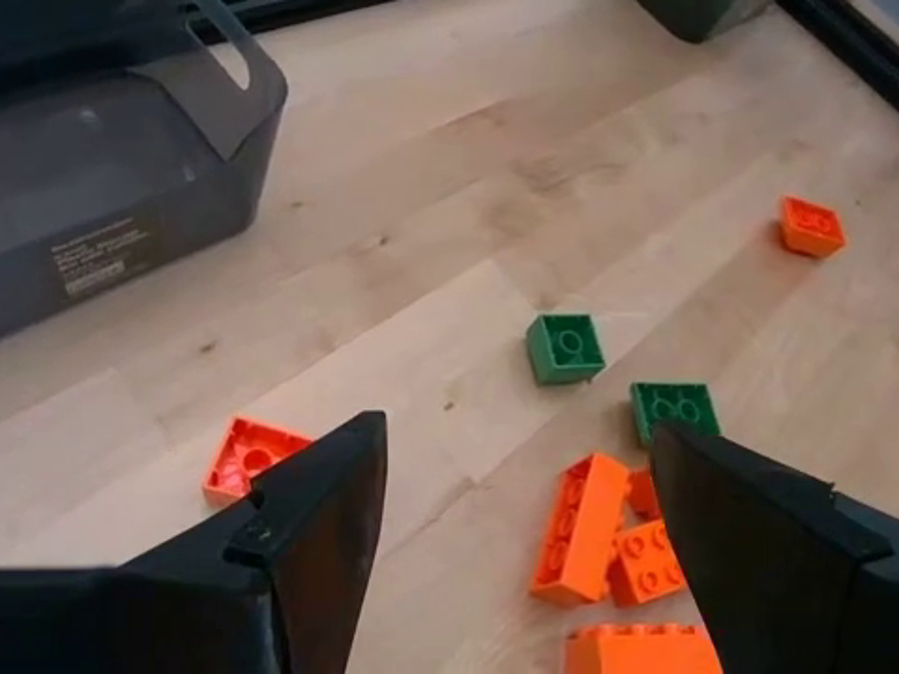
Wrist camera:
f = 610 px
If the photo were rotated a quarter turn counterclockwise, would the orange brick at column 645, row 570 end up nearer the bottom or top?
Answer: top
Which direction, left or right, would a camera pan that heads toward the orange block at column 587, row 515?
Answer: right
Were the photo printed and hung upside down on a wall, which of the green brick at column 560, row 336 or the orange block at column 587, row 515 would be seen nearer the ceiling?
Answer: the orange block
